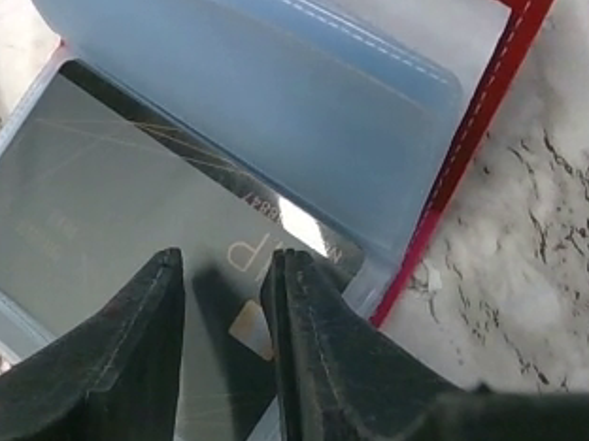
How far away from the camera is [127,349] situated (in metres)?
0.096

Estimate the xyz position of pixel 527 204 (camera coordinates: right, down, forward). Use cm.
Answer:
(4.7, -0.3, 15.1)

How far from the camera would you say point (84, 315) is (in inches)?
6.42

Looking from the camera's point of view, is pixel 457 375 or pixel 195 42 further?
pixel 457 375

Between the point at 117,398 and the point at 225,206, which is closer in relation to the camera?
the point at 117,398

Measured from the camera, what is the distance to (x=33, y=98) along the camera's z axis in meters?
0.173

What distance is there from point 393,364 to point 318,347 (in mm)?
10

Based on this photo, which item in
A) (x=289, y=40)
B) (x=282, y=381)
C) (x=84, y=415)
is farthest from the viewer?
(x=282, y=381)

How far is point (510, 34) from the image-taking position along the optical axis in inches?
4.63

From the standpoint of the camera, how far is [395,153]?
0.125 meters

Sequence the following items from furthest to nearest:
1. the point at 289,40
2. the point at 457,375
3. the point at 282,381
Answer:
the point at 457,375 → the point at 282,381 → the point at 289,40

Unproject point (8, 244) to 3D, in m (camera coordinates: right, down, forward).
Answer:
(-0.066, 0.005, 0.169)

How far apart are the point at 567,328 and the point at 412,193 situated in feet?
0.155

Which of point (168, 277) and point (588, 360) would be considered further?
point (588, 360)

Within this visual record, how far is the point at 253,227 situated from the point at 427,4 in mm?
62

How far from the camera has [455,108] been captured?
0.110 metres

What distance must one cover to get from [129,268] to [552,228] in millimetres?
89

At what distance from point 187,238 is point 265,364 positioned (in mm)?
31

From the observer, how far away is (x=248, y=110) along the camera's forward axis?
0.467ft

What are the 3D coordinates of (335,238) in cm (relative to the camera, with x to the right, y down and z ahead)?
(0.9, 0.4, 15.9)

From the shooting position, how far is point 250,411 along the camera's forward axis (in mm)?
154

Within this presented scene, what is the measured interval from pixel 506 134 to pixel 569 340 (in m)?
0.043

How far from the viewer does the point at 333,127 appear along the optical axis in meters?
0.130
